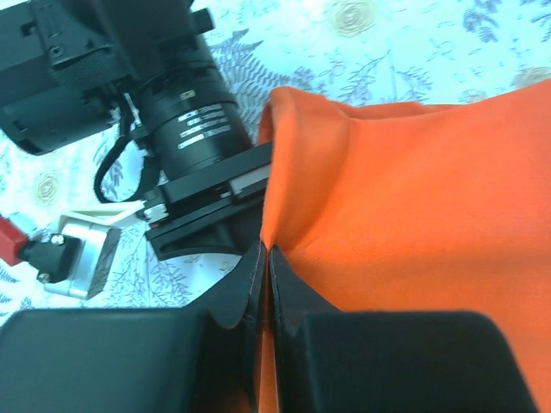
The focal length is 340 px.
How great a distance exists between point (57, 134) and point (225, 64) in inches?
6.02

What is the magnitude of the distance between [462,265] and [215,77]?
0.538ft

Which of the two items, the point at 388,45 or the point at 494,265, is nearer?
the point at 494,265

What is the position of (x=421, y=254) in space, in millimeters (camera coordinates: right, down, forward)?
(76, 22, 167)

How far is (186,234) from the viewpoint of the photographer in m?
0.176

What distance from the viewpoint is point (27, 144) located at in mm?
186

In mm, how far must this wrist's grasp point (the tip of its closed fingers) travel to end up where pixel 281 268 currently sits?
40

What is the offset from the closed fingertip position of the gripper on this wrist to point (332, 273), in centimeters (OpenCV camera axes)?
(3.4, 1.4, 2.1)

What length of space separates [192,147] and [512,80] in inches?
8.49

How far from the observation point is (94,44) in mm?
157

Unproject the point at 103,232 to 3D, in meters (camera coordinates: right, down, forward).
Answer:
(-0.085, 0.012, 0.172)

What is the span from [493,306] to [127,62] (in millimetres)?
206

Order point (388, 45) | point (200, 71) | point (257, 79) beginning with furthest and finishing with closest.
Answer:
1. point (257, 79)
2. point (388, 45)
3. point (200, 71)

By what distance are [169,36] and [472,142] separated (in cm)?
16.4

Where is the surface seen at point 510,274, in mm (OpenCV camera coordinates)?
(118, 31, 162)

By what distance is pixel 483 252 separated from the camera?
16.3 centimetres

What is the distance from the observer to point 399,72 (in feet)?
0.807

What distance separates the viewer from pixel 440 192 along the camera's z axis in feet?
0.574

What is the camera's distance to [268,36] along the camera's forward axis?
281 mm

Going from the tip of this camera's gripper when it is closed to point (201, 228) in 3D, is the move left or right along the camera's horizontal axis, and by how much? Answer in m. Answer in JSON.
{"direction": "left", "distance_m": 0.034}

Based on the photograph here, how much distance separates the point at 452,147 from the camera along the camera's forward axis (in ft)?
0.602

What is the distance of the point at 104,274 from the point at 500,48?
0.293 meters

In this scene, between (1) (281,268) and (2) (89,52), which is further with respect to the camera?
(2) (89,52)

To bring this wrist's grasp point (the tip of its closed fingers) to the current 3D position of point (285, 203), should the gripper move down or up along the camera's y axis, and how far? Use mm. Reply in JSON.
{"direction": "up", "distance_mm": 21}

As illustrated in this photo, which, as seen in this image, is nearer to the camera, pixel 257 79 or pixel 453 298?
pixel 453 298

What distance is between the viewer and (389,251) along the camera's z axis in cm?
16.8

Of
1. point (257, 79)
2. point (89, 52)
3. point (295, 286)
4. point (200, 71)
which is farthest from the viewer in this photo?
point (257, 79)
